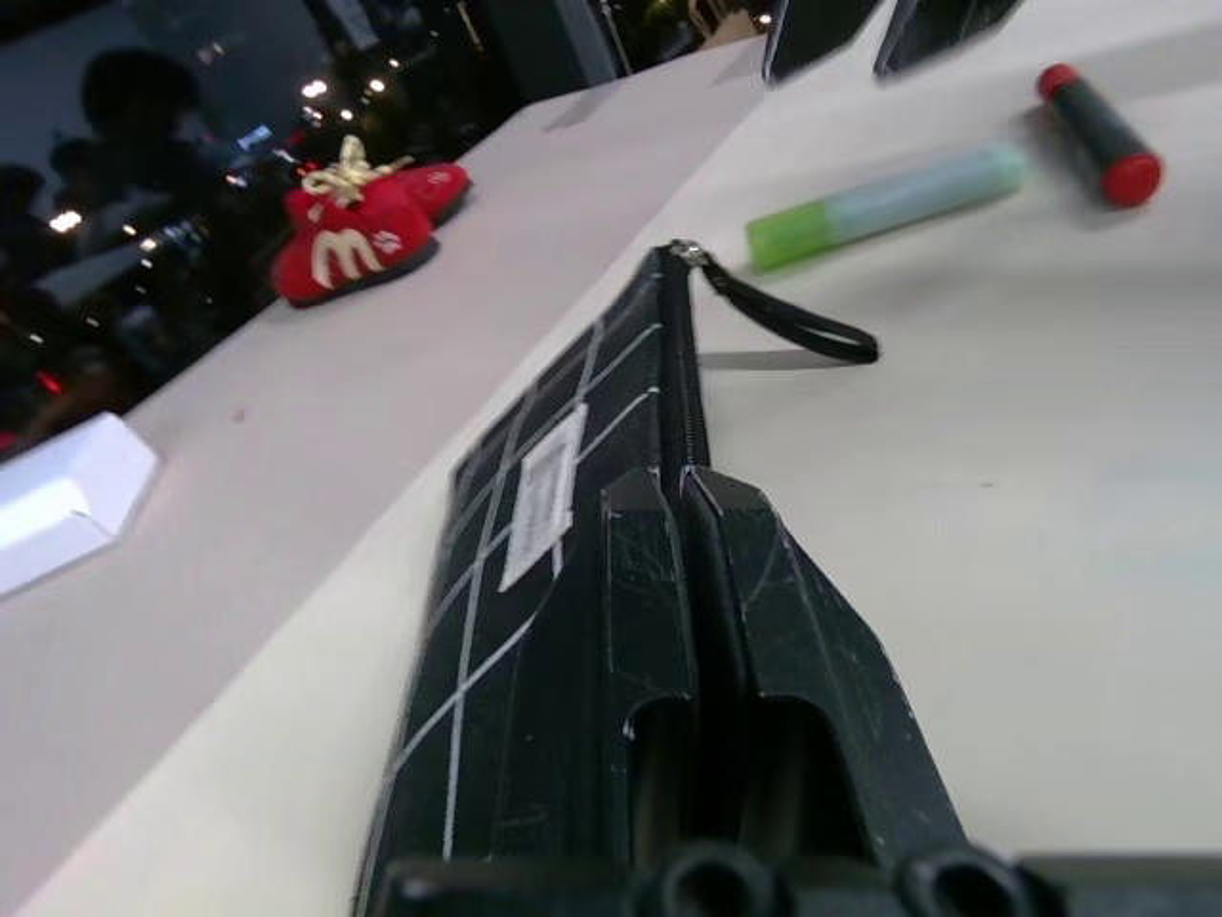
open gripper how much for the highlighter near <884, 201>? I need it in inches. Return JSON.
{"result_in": 0.9}
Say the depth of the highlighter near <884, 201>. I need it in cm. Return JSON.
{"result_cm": 30.5}
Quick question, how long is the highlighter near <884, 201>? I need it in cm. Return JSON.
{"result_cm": 11.0}
